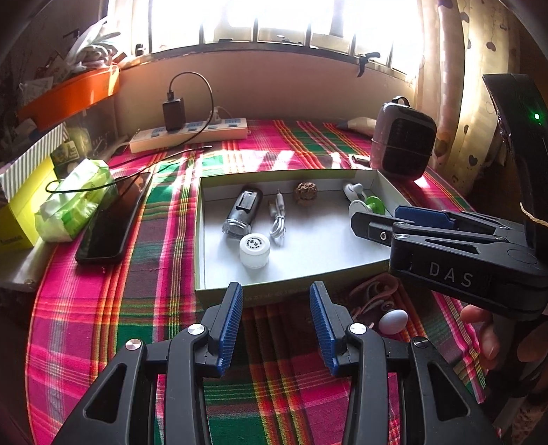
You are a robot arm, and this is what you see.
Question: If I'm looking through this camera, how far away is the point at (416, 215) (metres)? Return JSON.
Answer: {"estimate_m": 0.156}

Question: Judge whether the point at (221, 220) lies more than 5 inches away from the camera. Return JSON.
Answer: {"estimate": true}

